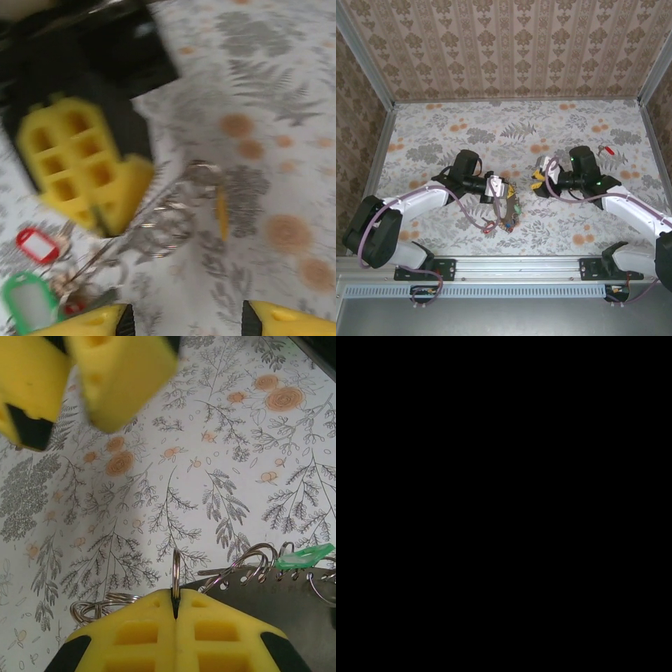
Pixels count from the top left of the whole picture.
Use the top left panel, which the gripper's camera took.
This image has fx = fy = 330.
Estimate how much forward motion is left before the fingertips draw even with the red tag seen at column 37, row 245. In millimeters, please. 172 millimeters
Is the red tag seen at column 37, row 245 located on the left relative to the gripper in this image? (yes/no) yes
